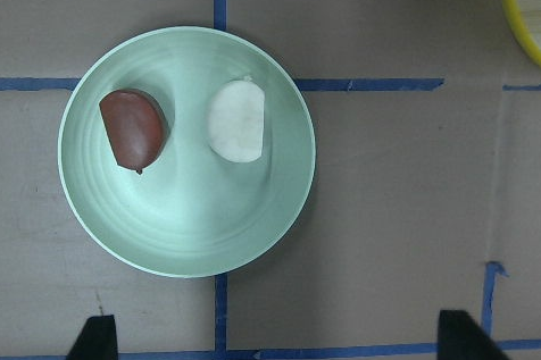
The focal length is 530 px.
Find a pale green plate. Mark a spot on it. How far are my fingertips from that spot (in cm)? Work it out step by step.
Where the fingertips would meet: at (273, 328), depth ≈ 16.0 cm
Pale green plate: at (200, 214), depth ≈ 44.2 cm
Forward = object depth - fingertip depth = 44.2 - 16.0 = 28.2 cm
Right of the fingertips ≈ -3.9 cm
Down from the fingertips ≈ 0.5 cm
Total distance = √(forward² + right² + down²) = √(28.2² + (-3.9)² + 0.5²) = 28.5 cm
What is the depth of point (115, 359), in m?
0.15
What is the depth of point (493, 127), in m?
0.45
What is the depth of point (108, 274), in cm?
45.0
